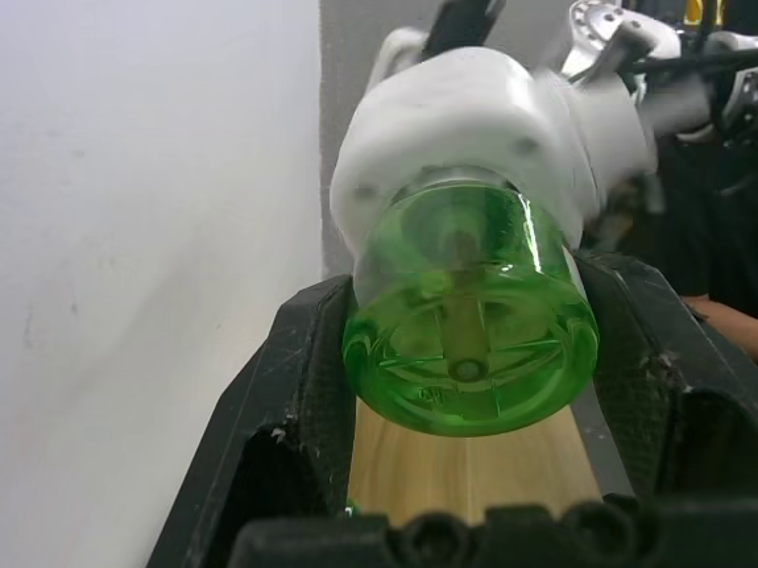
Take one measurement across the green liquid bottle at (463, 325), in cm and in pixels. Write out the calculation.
Actual span ≈ 4.6 cm
Edge pixels: (419, 191), (499, 432)
Apparent span = sqrt((499 - 419)^2 + (432 - 191)^2) = 254 px
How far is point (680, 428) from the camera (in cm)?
6.3
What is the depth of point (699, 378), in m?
0.063
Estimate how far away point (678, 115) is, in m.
0.259
